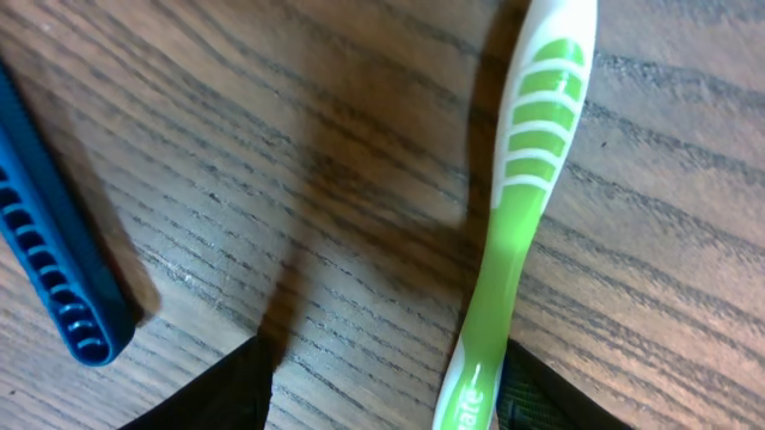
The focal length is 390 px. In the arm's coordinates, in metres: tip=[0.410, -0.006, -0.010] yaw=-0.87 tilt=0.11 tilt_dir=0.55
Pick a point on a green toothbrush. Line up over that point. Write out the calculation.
Green toothbrush: at (526, 203)
Going straight down, the gripper lands at: (380, 352)
Error right in the picture ≈ 0.028 m
Error up in the picture ≈ 0.041 m
Picture right, in the arm's axes = (cos(yaw), sin(yaw)) = (cos(-0.87), sin(-0.87)) = (0.645, -0.764)
Picture up, in the arm's axes = (-sin(yaw), cos(yaw)) = (0.764, 0.645)
Move = error right × picture right + error up × picture up = 0.028 × (0.645, -0.764) + 0.041 × (0.764, 0.645) = (0.049, 0.005) m
Target = tip + move = (0.410, -0.006) + (0.049, 0.005) = (0.459, -0.001) m
Length of the move = √(0.049² + 0.005²) = 0.049 m
Already lined up (within 0.02 m)? 0.049 ≥ 0.02, so no
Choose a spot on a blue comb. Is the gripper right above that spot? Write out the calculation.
Blue comb: at (54, 263)
Going straight down, the gripper lands at: (380, 352)
Error right in the picture ≈ -0.067 m
Error up in the picture ≈ 0.028 m
Picture right, in the arm's axes = (cos(yaw), sin(yaw)) = (cos(-0.87), sin(-0.87)) = (0.645, -0.764)
Picture up, in the arm's axes = (-sin(yaw), cos(yaw)) = (0.764, 0.645)
Move = error right × picture right + error up × picture up = -0.067 × (0.645, -0.764) + 0.028 × (0.764, 0.645) = (-0.022, 0.069) m
Target = tip + move = (0.410, -0.006) + (-0.022, 0.069) = (0.388, 0.063) m
Length of the move = √((-0.022)² + 0.069²) = 0.072 m
Lined up (within 0.02 m)? 0.072 ≥ 0.02, so no
